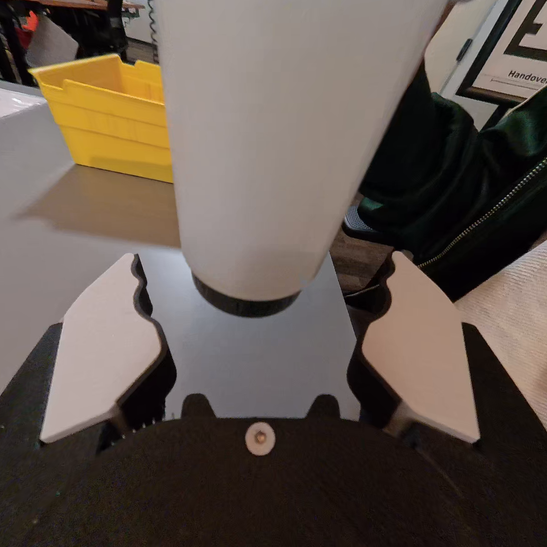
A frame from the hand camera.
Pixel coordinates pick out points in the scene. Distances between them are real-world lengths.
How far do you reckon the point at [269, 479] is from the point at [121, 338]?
2.2 inches.
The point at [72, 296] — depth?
7.8 inches.
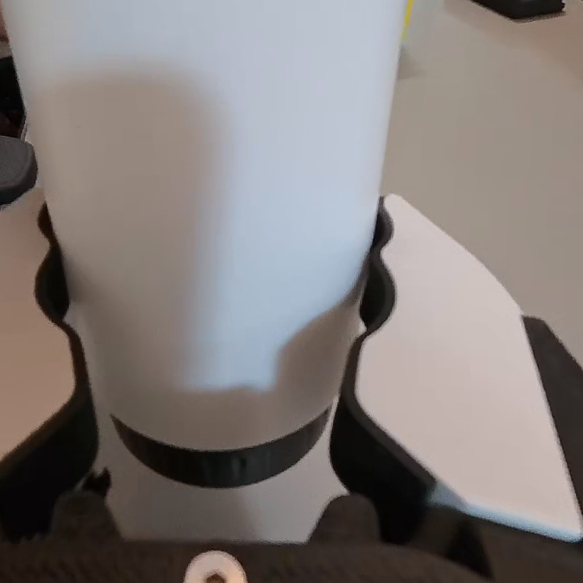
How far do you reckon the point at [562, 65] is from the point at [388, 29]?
18.4 inches.
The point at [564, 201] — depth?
13.2 inches.
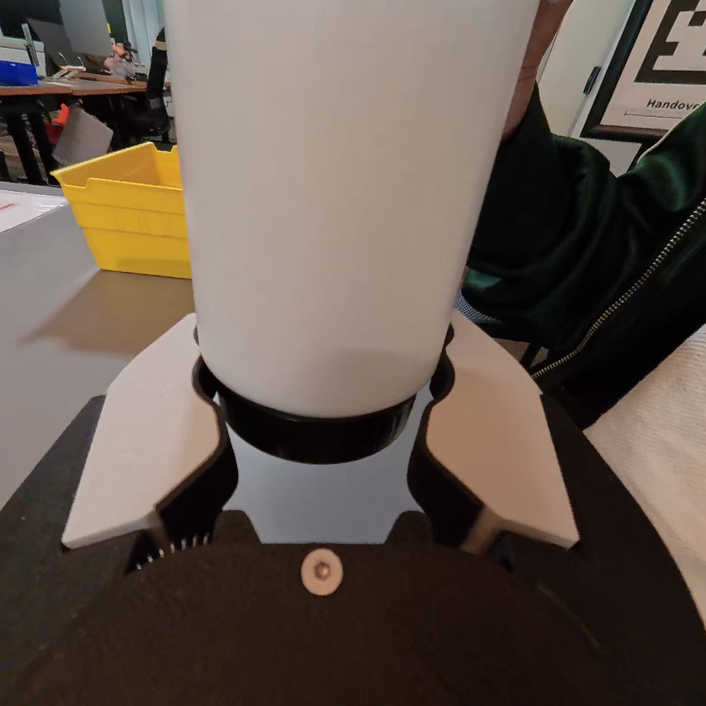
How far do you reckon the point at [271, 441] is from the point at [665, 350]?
10.4 inches.
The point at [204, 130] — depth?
2.2 inches.
